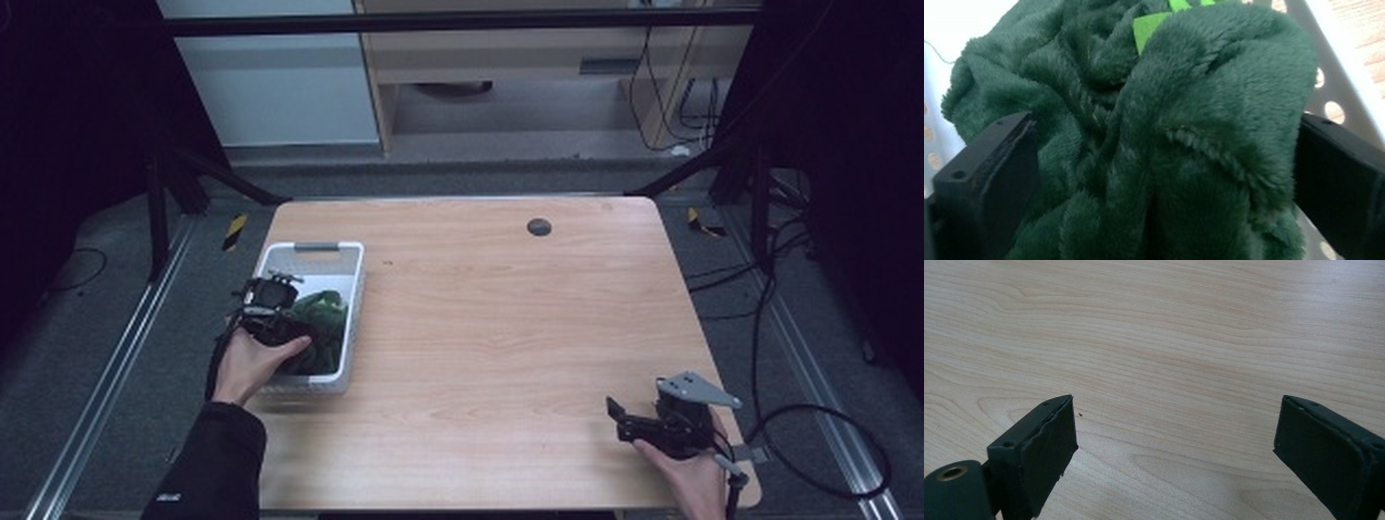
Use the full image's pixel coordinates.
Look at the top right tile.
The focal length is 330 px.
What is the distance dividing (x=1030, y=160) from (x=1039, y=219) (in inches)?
0.88

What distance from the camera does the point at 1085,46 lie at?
0.351ft

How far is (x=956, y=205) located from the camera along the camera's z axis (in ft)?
0.20

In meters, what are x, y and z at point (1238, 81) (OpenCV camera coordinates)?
(0.020, -0.011, 0.080)

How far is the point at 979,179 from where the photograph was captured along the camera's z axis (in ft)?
0.21

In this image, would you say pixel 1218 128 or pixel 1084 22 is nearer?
pixel 1218 128

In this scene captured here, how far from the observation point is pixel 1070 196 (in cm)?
10.4

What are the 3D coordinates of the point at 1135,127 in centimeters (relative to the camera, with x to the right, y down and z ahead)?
(-0.5, -0.1, 8.3)

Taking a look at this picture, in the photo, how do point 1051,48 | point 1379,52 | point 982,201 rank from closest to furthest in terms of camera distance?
point 982,201
point 1051,48
point 1379,52

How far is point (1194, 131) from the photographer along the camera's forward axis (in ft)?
0.25

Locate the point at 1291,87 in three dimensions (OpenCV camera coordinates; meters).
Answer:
(0.034, -0.011, 0.086)

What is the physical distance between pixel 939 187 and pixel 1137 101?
47 mm

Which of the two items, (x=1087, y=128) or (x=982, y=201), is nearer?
(x=982, y=201)

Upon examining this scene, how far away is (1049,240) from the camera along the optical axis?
10.3 centimetres

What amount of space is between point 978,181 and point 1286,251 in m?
0.11

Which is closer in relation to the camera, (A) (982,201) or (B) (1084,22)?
(A) (982,201)

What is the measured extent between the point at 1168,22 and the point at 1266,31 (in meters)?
0.03

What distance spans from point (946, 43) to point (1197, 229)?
167 mm

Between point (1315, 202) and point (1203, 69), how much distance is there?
4.2 centimetres

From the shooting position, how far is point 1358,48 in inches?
7.50

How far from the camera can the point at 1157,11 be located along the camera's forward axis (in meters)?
0.10

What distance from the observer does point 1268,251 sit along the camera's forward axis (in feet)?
0.42

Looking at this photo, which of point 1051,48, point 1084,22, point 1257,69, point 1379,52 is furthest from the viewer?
point 1379,52
